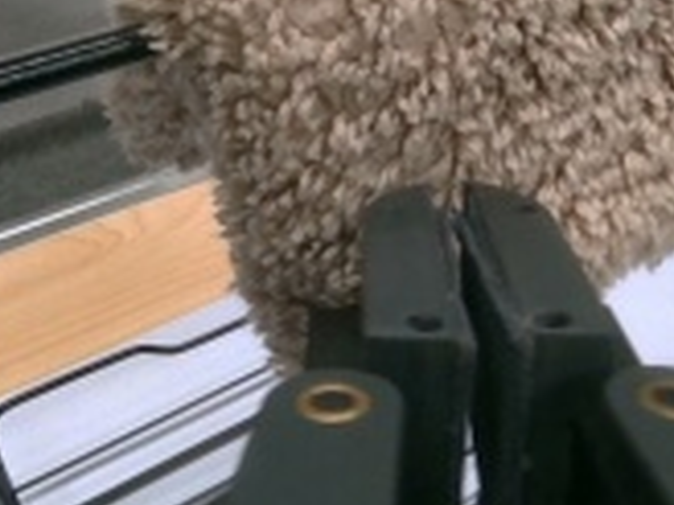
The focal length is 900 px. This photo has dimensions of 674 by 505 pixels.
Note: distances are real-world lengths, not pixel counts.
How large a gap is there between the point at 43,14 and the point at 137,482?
1490mm

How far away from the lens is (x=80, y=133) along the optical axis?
4.746 feet

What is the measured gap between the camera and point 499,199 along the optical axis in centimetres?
10.6

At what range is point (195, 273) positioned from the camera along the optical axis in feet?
1.475

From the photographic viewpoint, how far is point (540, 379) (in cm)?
7.7

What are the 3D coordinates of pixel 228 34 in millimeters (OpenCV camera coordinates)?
(-12, -24, 97)

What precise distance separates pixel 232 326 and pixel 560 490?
13.20 inches

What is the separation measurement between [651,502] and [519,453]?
0.066 ft

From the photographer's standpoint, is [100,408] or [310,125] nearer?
[310,125]

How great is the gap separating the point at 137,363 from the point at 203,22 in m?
0.313

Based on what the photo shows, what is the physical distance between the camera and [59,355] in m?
0.412

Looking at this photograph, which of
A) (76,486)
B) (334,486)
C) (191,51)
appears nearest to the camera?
(334,486)

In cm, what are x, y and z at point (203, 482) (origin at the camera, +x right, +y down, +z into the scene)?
(-5.2, 8.9, 35.3)

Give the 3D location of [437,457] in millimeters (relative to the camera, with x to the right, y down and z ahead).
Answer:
(9, 18, 79)

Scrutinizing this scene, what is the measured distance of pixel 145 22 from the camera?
3.83 inches

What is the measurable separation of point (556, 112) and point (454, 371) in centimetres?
5.0

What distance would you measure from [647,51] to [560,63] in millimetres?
16

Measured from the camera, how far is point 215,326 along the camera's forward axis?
409mm

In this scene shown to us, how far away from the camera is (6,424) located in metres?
0.368

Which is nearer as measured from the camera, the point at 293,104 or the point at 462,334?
the point at 462,334

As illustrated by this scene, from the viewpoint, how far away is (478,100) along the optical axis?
0.108 metres

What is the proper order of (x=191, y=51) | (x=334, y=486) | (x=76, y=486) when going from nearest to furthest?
(x=334, y=486), (x=191, y=51), (x=76, y=486)

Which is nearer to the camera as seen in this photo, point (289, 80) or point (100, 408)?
point (289, 80)
